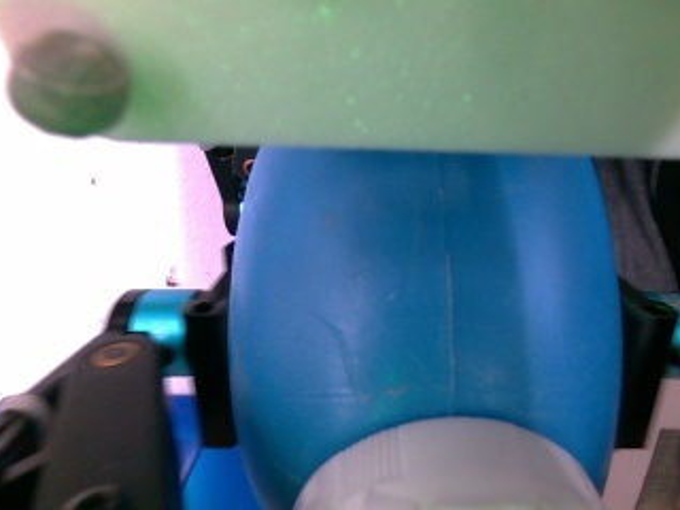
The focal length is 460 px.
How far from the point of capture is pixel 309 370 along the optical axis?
0.064 metres

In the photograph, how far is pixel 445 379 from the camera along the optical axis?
61 millimetres

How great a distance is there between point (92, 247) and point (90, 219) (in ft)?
0.059

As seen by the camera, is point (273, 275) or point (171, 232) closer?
point (273, 275)

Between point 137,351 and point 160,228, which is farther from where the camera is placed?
point 160,228

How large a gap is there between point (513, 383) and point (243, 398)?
1.56 inches

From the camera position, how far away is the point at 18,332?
0.319m

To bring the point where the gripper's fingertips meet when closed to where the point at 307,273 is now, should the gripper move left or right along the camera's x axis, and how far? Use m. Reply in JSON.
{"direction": "left", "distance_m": 0.021}

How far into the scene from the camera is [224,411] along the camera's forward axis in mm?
88

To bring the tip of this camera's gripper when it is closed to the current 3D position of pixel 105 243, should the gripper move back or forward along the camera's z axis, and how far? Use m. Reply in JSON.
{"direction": "forward", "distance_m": 0.183}

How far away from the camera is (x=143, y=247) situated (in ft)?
0.972

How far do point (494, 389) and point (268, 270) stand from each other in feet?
0.117

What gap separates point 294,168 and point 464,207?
0.085 feet

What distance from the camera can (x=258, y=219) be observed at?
72 millimetres

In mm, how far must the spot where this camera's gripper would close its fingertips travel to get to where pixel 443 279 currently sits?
50

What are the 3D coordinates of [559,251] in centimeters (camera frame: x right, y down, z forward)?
(3.1, 0.0, 6.3)

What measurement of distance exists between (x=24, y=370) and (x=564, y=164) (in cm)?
37.5

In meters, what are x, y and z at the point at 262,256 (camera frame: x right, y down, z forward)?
(-0.011, 0.000, 0.070)

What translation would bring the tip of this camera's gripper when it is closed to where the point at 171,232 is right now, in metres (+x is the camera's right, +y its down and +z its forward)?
(-0.121, -0.021, 0.180)

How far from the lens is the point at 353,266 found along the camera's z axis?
0.064 meters

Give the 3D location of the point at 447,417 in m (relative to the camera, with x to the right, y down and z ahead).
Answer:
(0.014, 0.022, 0.061)

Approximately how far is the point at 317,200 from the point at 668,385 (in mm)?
69

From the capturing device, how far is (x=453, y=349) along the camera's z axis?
6.1 cm

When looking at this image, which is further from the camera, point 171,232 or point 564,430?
point 171,232

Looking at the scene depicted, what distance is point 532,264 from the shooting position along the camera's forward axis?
0.062 metres
